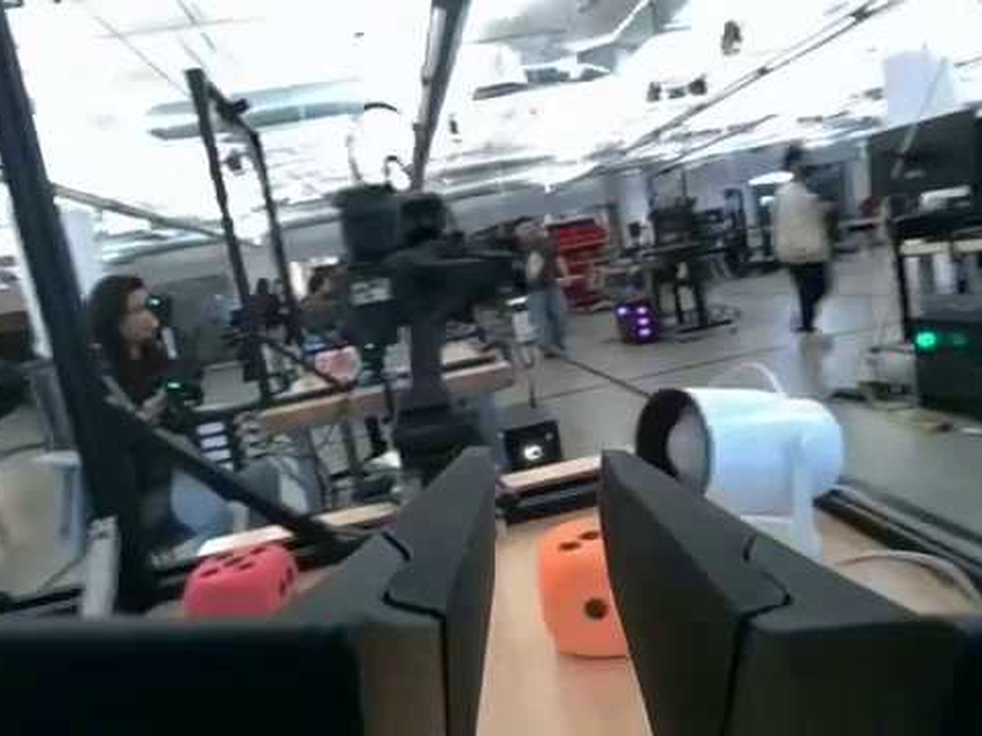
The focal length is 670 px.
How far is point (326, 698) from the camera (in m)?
0.035
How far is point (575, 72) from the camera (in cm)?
541.7
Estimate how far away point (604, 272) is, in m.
5.792
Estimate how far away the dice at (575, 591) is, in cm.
48.6
